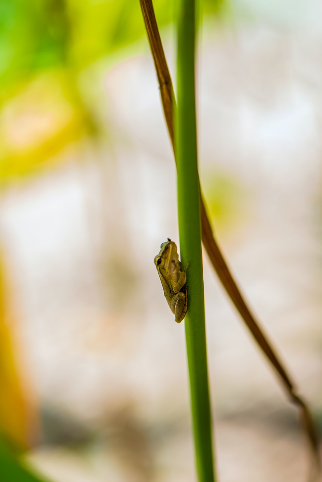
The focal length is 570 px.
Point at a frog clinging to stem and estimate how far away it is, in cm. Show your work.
Position in the image: (173, 279)
Edge pixels: (165, 241), (180, 321)
Size in the image = √((180 - 165)² + (321 - 241)²) = 81 px
Real size ≈ 2.5 cm
Distance = focal length · real size / size in the image = 570 · 2.5 / 81 = 17.6 cm
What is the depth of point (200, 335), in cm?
12.2
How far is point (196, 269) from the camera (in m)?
0.119
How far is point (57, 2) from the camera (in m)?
0.225
